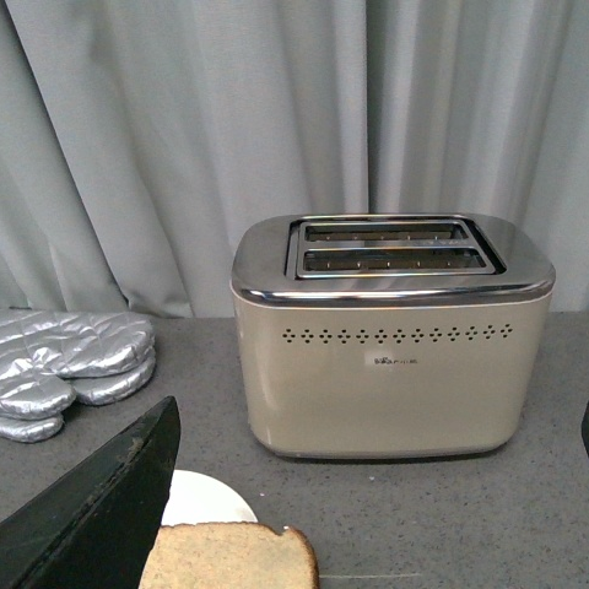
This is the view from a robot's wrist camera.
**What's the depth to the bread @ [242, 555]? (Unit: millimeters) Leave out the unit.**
337

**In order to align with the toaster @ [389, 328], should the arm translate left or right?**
right

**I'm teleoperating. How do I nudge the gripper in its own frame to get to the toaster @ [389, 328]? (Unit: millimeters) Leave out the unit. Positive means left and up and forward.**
(-32, -123, 217)

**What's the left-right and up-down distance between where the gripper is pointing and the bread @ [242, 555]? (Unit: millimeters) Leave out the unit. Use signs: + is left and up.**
(71, -253)

